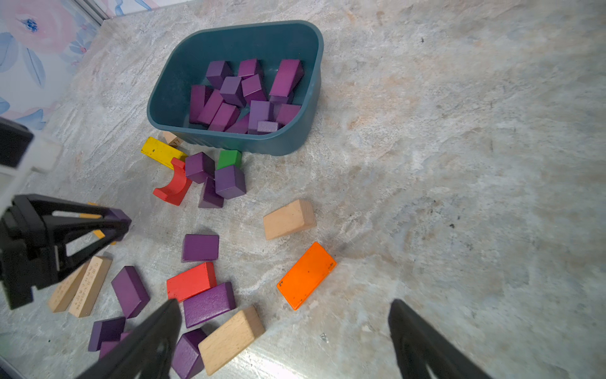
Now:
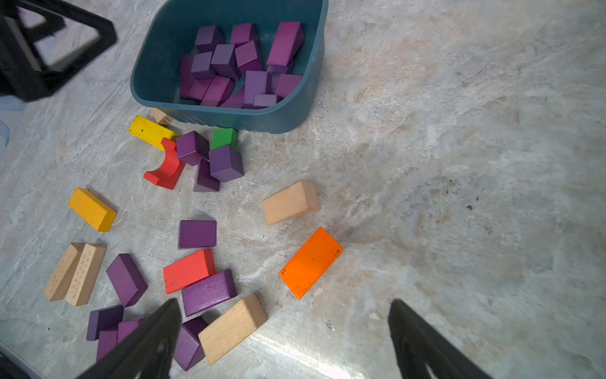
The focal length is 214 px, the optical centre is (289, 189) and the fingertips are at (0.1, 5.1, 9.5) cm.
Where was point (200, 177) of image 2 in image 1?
[206, 194]
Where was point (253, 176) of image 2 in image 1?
[255, 194]
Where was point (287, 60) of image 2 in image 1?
[287, 91]
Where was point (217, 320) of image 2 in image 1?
[217, 331]
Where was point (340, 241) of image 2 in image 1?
[334, 256]
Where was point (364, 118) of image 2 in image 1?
[356, 143]
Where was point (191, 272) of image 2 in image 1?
[193, 284]
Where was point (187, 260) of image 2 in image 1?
[189, 272]
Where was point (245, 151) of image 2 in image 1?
[247, 171]
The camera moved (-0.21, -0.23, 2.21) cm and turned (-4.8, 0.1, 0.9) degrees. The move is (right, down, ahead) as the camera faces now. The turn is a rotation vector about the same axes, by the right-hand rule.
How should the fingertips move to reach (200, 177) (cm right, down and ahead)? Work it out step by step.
In image 1: (206, 194)
Lens distortion: small
With the camera's turn undone = (206, 194) rotated by (4.8, -0.1, -0.9) degrees = (205, 177)
Parallax in x = 205 - 200 = 5 px, too small to triangulate
Estimated depth ≈ 26.9 cm
Right of the camera = (x - centre x) × depth / focal length = (200 - 289) × 26.9 / 214 = -11.2 cm
Down from the camera = (y - centre y) × depth / focal length = (177 - 189) × 26.9 / 214 = -1.5 cm
From the fingertips = (right, down, depth) - fingertips = (-11.2, -1.5, 26.9) - (0.1, 5.1, 9.5) = (-11.3, -6.6, 17.4) cm
If I closed now, would that point be between the fingertips? no
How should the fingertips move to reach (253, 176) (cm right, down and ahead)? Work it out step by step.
In image 1: (255, 194)
Lens distortion: small
With the camera's turn undone = (255, 194) rotated by (4.8, -0.1, -0.9) degrees = (255, 177)
Parallax in x = 255 - 253 = 2 px, too small to triangulate
Estimated depth ≈ 28.4 cm
Right of the camera = (x - centre x) × depth / focal length = (253 - 289) × 28.4 / 214 = -4.8 cm
Down from the camera = (y - centre y) × depth / focal length = (176 - 189) × 28.4 / 214 = -1.7 cm
From the fingertips = (right, down, depth) - fingertips = (-4.8, -1.7, 28.4) - (0.1, 5.1, 9.5) = (-4.9, -6.8, 18.9) cm
If I closed now, would that point be between the fingertips? no
